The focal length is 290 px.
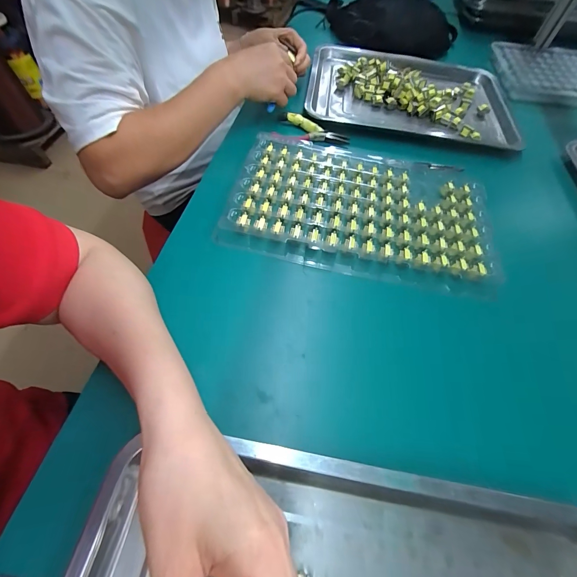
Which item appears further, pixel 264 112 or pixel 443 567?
pixel 264 112

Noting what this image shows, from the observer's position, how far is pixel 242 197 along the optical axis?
372mm

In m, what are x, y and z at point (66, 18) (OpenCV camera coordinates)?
(-0.246, -0.298, 0.323)

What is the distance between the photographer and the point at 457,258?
1.159ft

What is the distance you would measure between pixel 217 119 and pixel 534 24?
2.829 feet

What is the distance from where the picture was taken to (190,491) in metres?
0.139

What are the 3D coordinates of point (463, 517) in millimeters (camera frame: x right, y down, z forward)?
(137, 179, 229)

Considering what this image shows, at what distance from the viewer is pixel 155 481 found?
14.1 cm

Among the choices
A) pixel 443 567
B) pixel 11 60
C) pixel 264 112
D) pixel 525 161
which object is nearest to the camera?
pixel 443 567

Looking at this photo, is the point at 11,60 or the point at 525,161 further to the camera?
the point at 11,60

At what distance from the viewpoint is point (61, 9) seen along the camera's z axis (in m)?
0.319

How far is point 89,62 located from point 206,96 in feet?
0.437

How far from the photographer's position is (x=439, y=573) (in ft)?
0.711

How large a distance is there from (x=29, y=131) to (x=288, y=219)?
1673 mm

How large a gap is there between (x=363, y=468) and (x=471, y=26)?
1050 mm

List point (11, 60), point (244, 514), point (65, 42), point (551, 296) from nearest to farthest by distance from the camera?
point (244, 514)
point (65, 42)
point (551, 296)
point (11, 60)

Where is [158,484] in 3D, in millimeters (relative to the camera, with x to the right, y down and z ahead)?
(-63, 94, 140)

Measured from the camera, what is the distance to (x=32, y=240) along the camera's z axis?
0.784 feet

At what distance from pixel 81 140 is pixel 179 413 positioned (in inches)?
14.98

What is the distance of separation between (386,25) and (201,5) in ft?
1.418

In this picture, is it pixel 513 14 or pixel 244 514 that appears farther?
pixel 513 14

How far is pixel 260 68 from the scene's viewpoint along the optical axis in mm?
419

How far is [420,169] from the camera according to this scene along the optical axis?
0.428 metres
